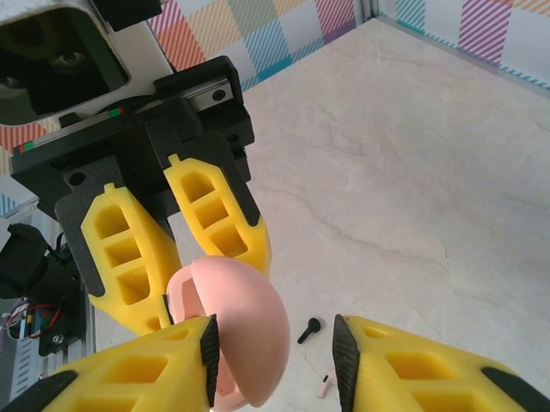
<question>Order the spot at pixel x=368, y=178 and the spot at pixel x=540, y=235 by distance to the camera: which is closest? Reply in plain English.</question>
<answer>Looks like the spot at pixel x=540, y=235.</answer>
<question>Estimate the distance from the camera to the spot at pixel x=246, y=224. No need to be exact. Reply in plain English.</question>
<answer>Close to 120 mm.</answer>
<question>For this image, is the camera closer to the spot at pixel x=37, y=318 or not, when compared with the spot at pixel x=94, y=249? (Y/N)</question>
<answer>N.</answer>
